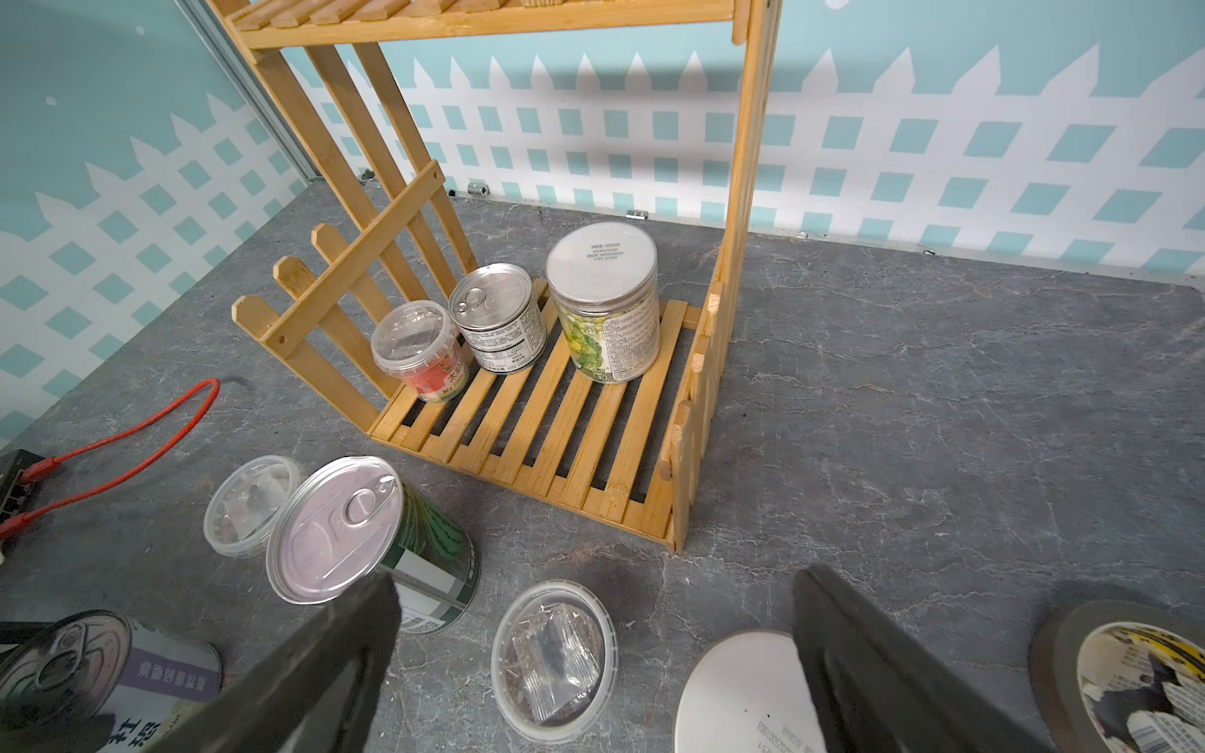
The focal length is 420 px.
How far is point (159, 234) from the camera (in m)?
0.609
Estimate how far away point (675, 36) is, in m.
0.421
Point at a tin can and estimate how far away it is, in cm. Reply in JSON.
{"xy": [358, 521], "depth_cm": 23.4}
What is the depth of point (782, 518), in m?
0.313
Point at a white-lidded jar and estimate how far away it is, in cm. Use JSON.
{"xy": [604, 260], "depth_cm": 32.3}
